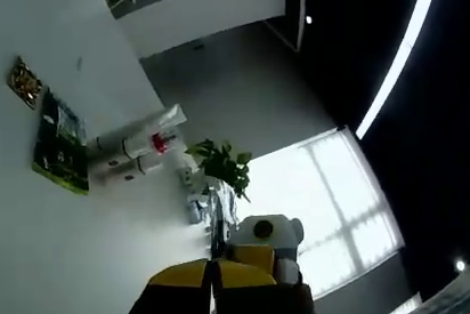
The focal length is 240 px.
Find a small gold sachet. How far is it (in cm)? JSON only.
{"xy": [23, 81], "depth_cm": 25.0}
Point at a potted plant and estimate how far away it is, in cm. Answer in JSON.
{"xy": [220, 163], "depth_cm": 118.5}
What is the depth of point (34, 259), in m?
0.18
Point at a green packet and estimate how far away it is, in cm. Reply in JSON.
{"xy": [59, 147], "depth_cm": 30.3}
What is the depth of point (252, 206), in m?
2.53
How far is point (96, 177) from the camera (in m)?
0.39
